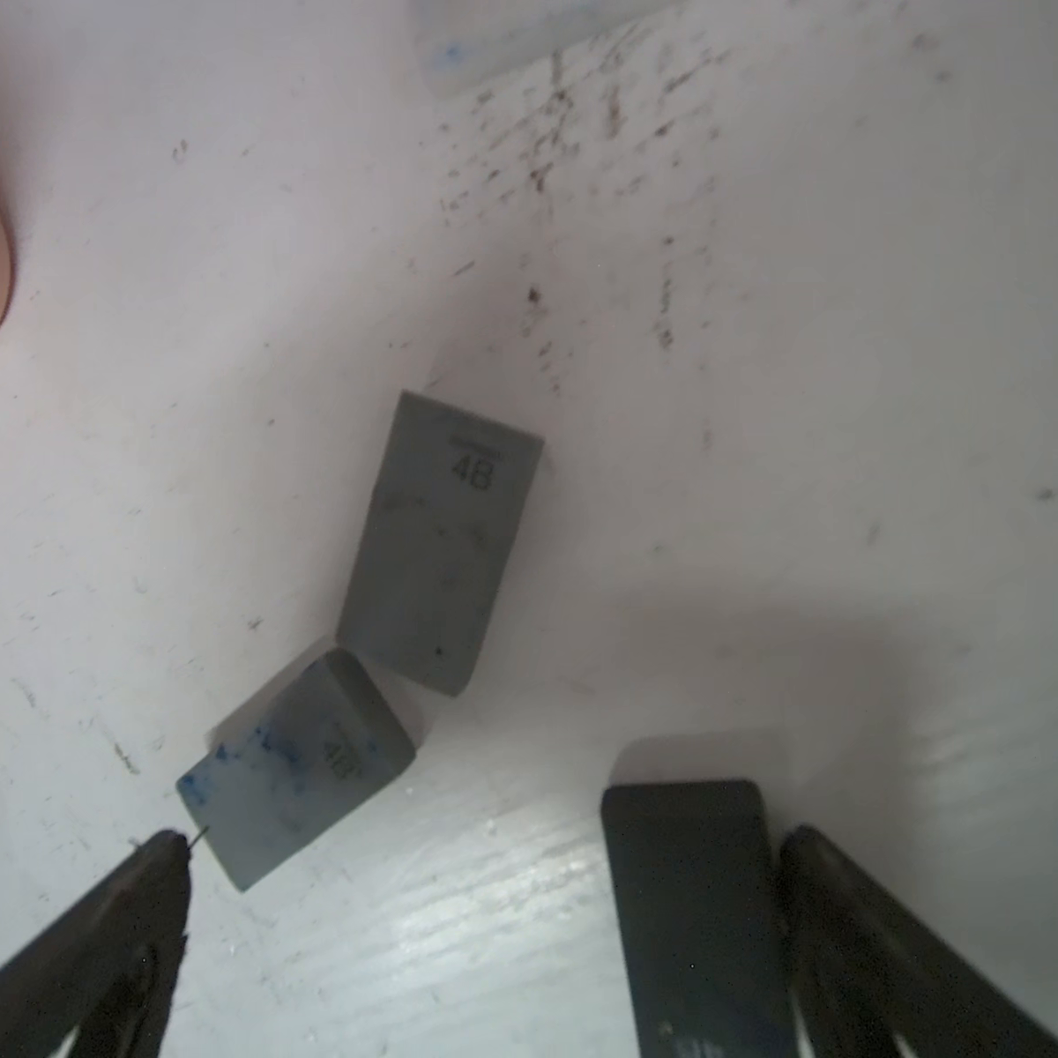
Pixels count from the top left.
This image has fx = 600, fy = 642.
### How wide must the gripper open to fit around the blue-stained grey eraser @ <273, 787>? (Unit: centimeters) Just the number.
2.3

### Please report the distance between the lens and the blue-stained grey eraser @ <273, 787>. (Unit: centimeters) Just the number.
11.4

